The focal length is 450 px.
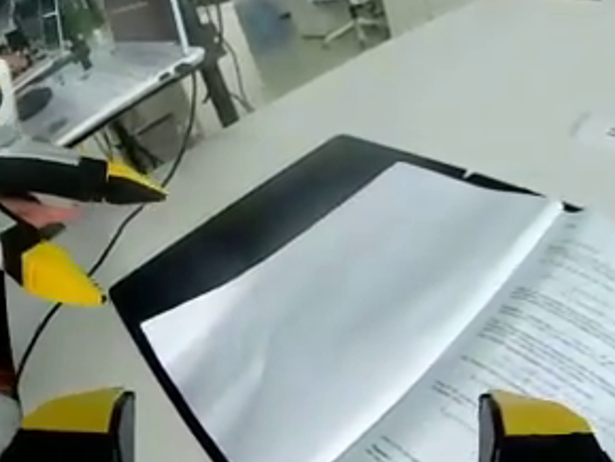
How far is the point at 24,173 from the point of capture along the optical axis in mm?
266

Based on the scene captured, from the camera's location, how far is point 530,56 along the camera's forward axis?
572 millimetres

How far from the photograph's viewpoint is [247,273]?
372 mm

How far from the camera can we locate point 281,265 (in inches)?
14.57

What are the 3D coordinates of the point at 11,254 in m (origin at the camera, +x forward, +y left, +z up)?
(0.193, 0.150, -0.014)

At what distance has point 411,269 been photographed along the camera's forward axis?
0.320m

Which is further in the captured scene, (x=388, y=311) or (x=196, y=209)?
(x=196, y=209)

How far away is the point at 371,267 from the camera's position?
336 mm

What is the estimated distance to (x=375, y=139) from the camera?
49.5 cm

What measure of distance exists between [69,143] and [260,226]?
0.858ft

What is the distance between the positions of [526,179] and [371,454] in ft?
0.898

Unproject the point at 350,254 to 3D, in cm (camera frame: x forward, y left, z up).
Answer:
(35.6, -3.4, -1.9)

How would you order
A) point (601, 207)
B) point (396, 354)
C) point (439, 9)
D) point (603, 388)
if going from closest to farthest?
point (603, 388) < point (396, 354) < point (601, 207) < point (439, 9)

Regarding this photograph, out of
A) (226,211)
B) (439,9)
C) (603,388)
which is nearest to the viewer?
(603,388)

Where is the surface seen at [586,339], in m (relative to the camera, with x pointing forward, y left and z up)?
(0.223, -0.164, -0.066)

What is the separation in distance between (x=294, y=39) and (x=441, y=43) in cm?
332.3

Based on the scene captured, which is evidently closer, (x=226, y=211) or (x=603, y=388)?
(x=603, y=388)

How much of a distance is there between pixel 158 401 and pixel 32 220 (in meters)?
0.161

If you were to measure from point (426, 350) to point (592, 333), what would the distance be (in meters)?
0.104

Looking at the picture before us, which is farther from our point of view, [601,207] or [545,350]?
[601,207]

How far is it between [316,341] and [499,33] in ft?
2.168

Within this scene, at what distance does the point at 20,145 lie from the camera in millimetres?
269

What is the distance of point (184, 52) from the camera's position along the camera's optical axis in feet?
1.714
